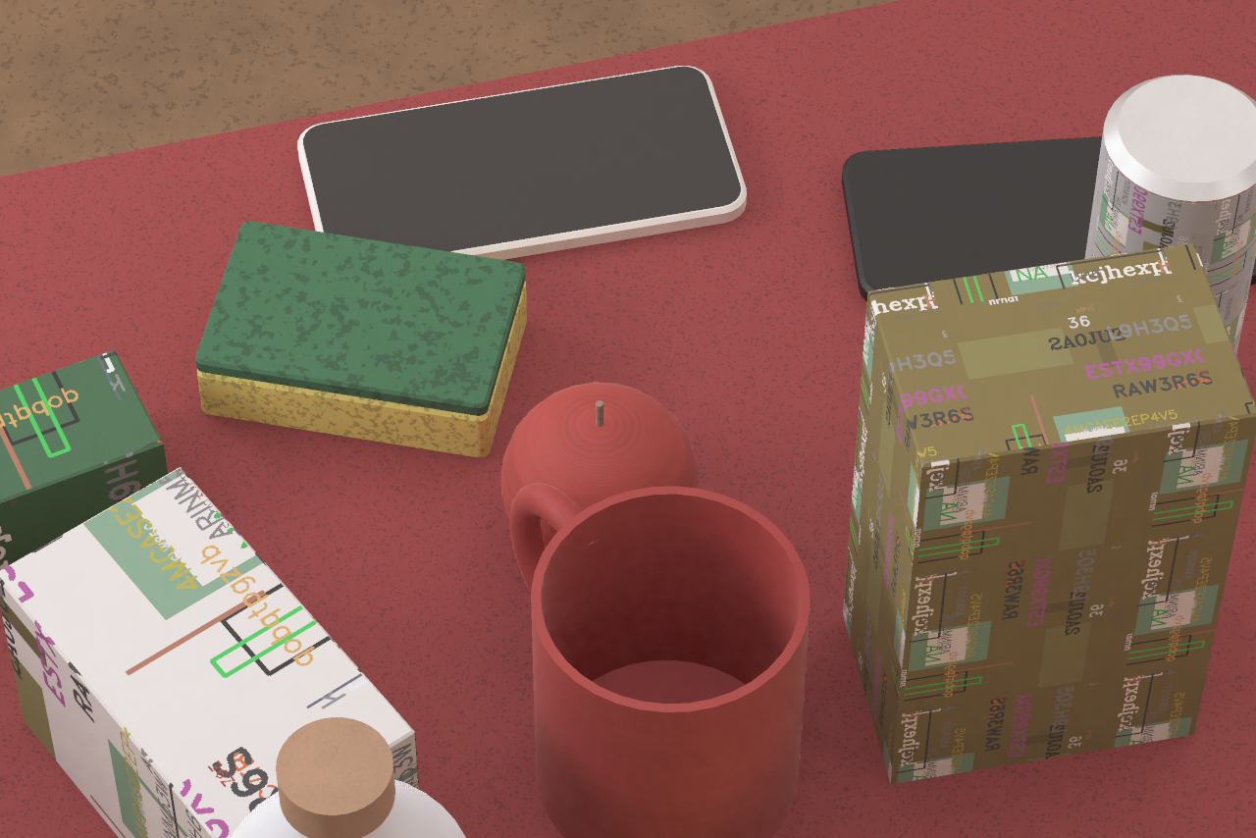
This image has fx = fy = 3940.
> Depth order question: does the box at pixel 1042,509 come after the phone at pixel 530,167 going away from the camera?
No.
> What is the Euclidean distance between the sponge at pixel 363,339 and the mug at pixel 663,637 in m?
0.15 m.
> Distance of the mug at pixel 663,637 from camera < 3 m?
Yes.
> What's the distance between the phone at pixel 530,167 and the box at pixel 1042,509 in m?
0.31 m.
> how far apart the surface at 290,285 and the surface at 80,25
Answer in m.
1.48 m.
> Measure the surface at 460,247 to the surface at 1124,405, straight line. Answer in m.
0.31 m.
